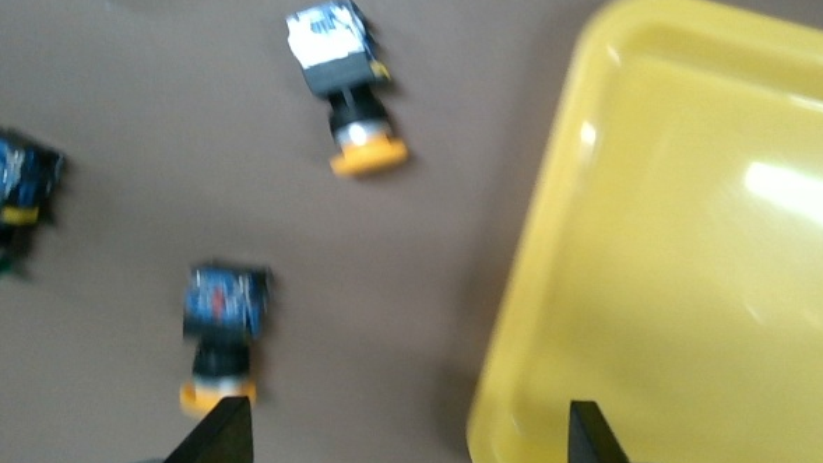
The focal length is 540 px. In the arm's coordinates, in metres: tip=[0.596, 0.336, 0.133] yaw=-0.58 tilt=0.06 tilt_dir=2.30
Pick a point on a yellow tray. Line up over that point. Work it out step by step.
Yellow tray: at (700, 288)
Going straight down, the gripper lands at: (443, 298)
Error right in the picture ≈ 0.140 m
Error up in the picture ≈ 0.006 m
Picture right, in the arm's axes = (cos(yaw), sin(yaw)) = (cos(-0.58), sin(-0.58)) = (0.836, -0.548)
Picture up, in the arm's axes = (-sin(yaw), cos(yaw)) = (0.548, 0.836)
Move = error right × picture right + error up × picture up = 0.140 × (0.836, -0.548) + 0.006 × (0.548, 0.836) = (0.120, -0.072) m
New position = tip + move = (0.596, 0.336) + (0.120, -0.072) = (0.716, 0.264) m
Distance to move = √(0.120² + (-0.072)²) = 0.140 m
Lined up before moving (within 0.02 m)? 0.140 ≥ 0.02, so no
